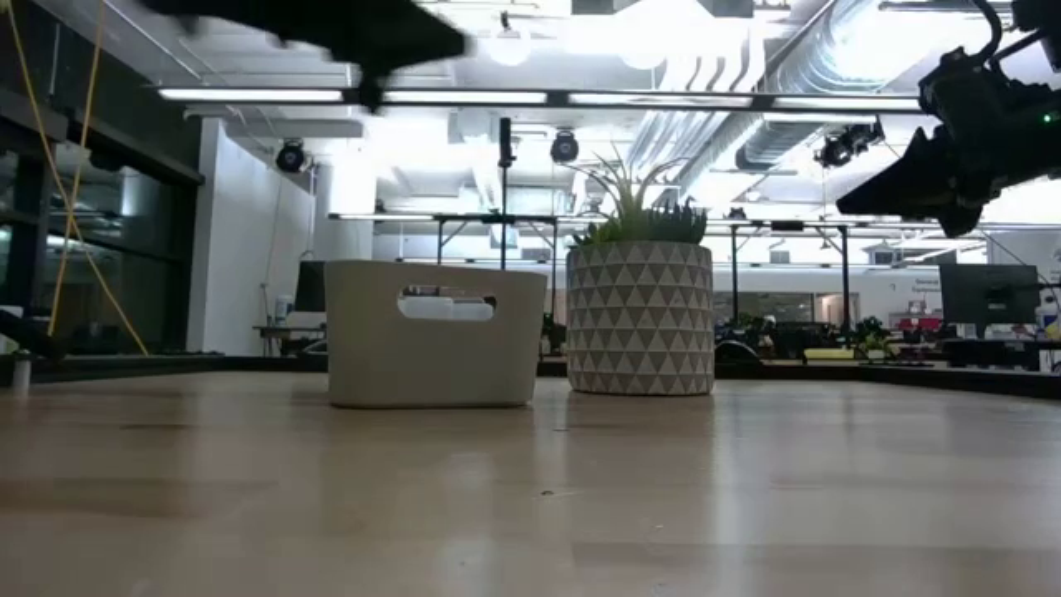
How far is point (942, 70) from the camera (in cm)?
42.6
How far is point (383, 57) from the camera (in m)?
0.402
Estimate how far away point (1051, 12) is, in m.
0.381
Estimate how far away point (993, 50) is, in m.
0.394
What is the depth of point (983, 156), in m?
0.354
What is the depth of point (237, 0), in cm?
38.1
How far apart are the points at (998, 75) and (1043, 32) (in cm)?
3.9
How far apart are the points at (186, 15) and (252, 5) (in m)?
0.055
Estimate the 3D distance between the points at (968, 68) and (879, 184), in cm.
9.6
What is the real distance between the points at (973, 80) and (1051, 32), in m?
0.099
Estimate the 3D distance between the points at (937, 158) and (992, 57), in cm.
7.9
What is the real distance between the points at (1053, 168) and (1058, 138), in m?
0.025
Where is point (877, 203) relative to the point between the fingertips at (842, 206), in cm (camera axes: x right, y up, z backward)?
1.4, -0.2, 2.5
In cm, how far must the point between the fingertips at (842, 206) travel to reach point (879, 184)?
3.2
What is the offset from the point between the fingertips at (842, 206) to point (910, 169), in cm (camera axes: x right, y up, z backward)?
3.3, 2.3, 3.6
